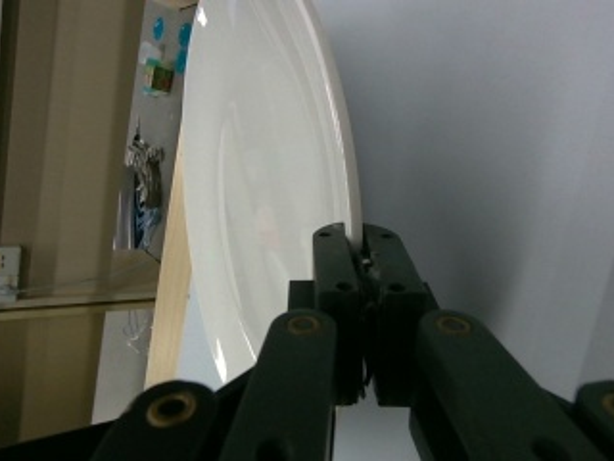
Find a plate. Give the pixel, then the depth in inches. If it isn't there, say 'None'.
[267, 181], 8.1 inches
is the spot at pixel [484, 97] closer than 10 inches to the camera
yes
